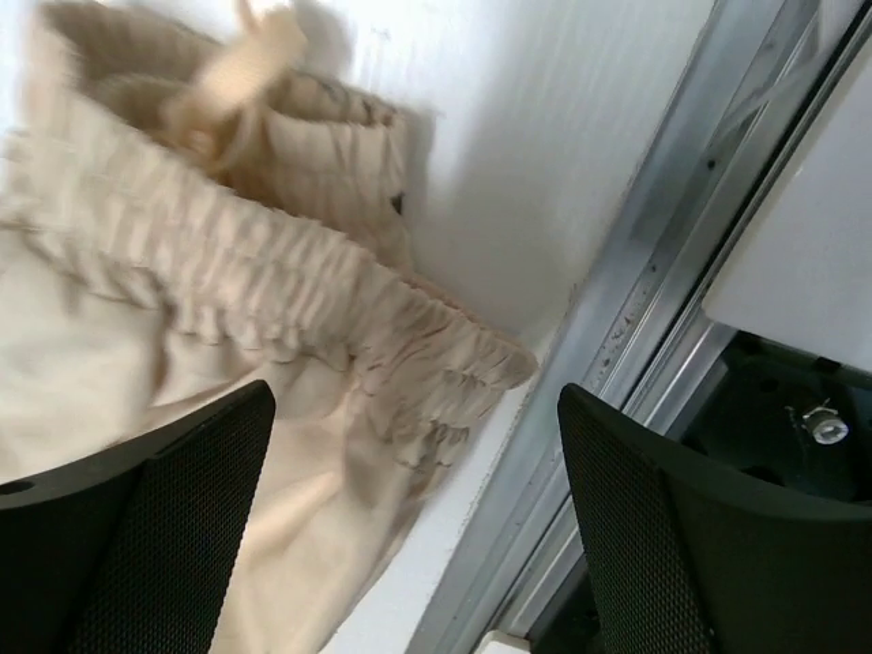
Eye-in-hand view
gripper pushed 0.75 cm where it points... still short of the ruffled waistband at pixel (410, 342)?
yes
